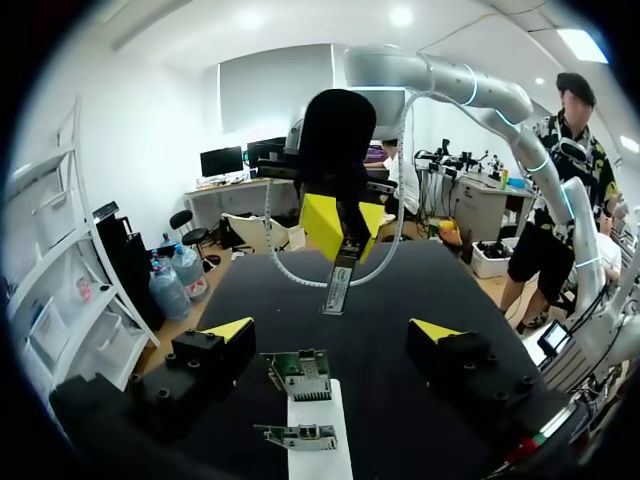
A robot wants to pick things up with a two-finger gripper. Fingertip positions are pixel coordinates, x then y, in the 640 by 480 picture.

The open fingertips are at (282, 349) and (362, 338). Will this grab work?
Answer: No

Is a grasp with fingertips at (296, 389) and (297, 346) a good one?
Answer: Yes

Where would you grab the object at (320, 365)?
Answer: [[258, 368], [337, 364]]

